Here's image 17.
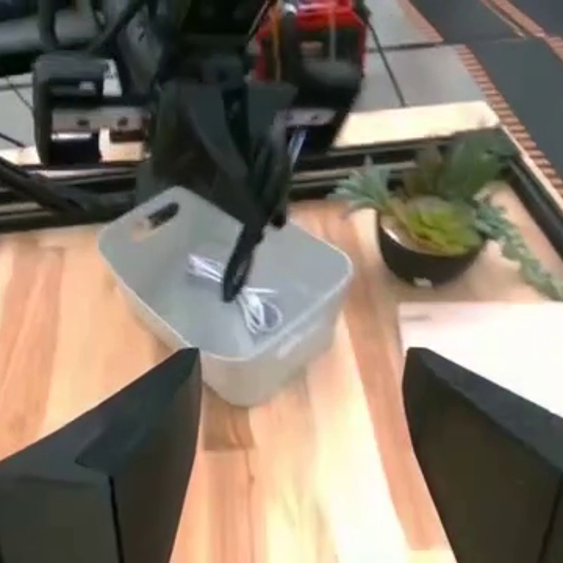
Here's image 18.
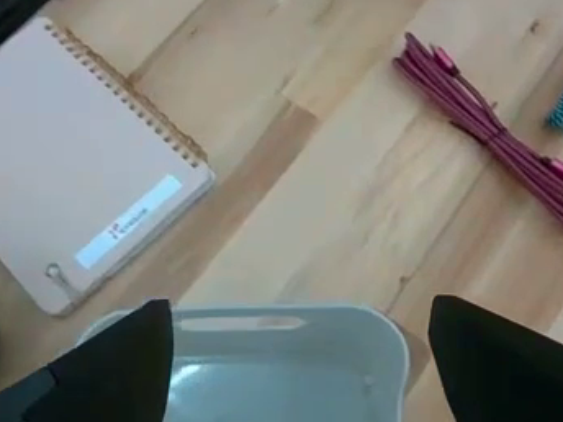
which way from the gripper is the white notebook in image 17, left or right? right
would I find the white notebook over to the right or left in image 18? left
